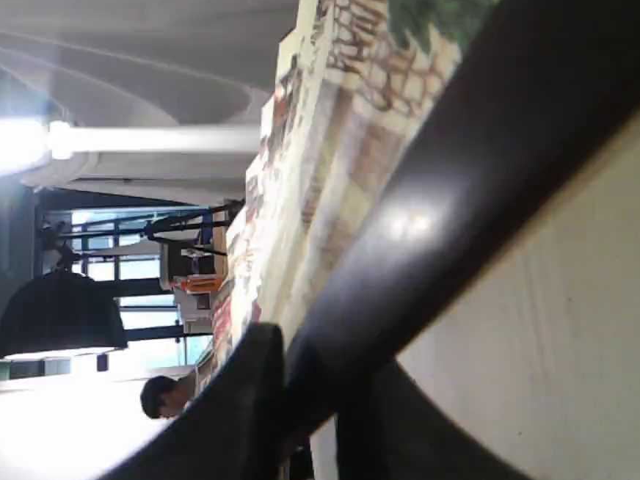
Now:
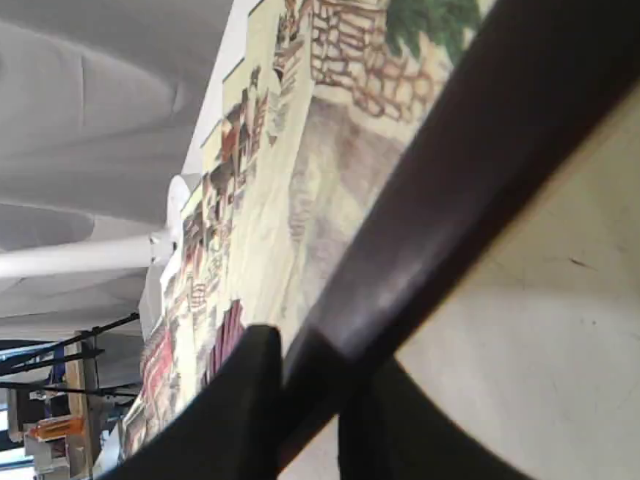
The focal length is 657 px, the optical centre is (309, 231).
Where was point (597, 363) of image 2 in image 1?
out of view
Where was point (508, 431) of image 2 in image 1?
out of view
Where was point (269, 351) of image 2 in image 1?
on the gripper
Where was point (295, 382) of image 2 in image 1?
on the gripper
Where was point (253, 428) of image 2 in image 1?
on the gripper
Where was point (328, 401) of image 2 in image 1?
on the gripper
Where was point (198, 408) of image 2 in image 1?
on the gripper
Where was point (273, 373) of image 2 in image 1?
on the gripper
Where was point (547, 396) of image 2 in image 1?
out of view
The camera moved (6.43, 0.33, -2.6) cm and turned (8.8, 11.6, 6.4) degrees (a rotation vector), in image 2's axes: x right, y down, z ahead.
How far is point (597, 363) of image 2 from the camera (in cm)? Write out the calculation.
In image 1: out of view, so can't triangulate
Depth by eye ≈ 21.1 cm
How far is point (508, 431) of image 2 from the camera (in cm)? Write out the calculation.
In image 1: out of view, so can't triangulate
Depth by eye ≈ 25.2 cm
